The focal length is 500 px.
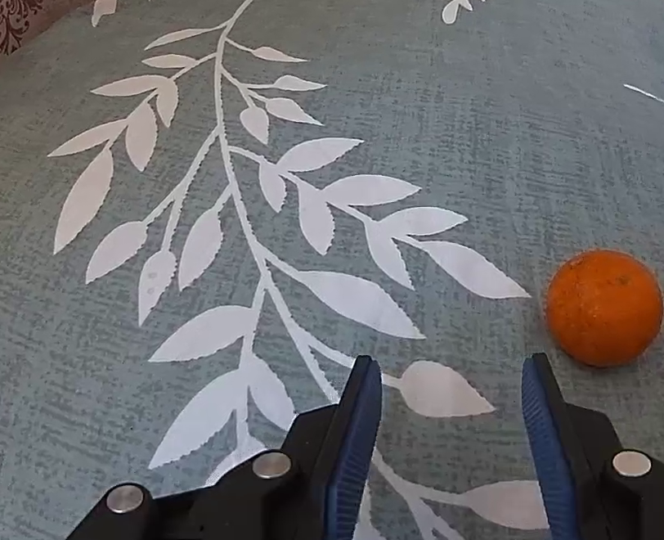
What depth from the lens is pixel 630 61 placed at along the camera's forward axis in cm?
29.6

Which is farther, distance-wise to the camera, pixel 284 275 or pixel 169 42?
pixel 169 42

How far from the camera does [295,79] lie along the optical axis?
247mm

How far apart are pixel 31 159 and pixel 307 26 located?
0.18 metres

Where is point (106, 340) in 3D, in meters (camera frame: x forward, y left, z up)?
(0.154, 0.075, -0.023)

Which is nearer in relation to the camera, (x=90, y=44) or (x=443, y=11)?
(x=90, y=44)

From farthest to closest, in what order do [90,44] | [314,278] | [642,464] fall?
[90,44] → [314,278] → [642,464]

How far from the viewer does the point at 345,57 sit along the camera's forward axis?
0.26 meters

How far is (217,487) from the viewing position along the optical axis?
0.251 feet

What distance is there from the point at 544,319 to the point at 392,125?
115 millimetres

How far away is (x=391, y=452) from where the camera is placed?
13.6 cm

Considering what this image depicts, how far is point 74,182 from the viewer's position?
19.1cm

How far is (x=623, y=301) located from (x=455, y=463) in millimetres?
71

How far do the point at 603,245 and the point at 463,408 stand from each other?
98 millimetres

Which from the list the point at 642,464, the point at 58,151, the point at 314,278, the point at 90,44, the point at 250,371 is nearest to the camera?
the point at 642,464

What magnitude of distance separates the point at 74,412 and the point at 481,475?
12.2cm

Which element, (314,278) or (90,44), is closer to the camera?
(314,278)

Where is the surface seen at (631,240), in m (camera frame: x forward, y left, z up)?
(0.187, -0.127, 0.012)

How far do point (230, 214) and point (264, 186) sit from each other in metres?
0.02

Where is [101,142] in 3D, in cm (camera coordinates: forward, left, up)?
(20.6, 10.7, 5.4)

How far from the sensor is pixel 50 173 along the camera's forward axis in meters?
0.19

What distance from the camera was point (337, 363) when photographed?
0.15 m

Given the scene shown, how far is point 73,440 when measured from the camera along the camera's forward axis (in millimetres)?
132
